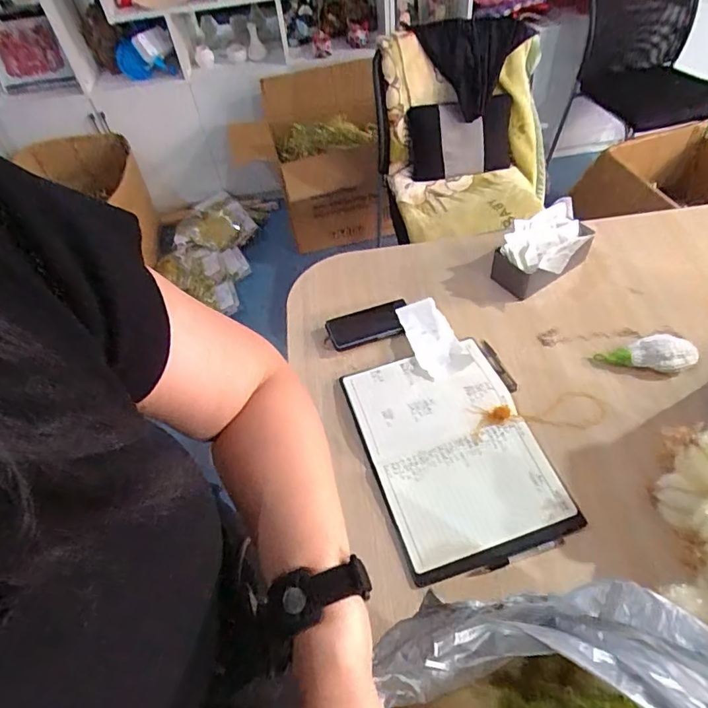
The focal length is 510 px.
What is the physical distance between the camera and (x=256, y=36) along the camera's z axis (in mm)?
2061

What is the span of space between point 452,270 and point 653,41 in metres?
1.80

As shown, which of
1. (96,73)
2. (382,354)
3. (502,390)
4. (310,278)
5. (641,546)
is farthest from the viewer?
(96,73)

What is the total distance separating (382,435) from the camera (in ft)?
2.64

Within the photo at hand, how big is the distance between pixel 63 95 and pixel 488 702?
253.1cm

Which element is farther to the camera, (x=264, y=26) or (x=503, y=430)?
(x=264, y=26)

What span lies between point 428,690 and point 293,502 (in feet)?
0.86

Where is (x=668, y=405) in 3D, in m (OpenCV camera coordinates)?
(0.501, 0.082, 0.812)

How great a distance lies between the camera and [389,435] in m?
0.80

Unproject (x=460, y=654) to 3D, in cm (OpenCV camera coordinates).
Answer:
(9.4, 26.4, 44.8)

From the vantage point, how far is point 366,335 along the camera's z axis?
94.3 cm

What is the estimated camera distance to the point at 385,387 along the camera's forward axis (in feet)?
2.81

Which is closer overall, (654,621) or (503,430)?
(654,621)

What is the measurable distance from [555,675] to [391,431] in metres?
0.40

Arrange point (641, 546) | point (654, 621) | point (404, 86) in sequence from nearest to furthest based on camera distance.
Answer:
point (654, 621) < point (641, 546) < point (404, 86)

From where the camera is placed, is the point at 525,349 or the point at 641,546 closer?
the point at 641,546

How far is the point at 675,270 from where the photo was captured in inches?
38.69

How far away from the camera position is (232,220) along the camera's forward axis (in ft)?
7.11

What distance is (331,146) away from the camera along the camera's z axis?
6.236 ft

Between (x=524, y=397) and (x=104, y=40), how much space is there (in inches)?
88.14

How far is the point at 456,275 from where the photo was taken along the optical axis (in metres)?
1.02

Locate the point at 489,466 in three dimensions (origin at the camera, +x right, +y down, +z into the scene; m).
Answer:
(0.203, 0.169, 0.764)

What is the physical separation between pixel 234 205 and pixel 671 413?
1871 millimetres
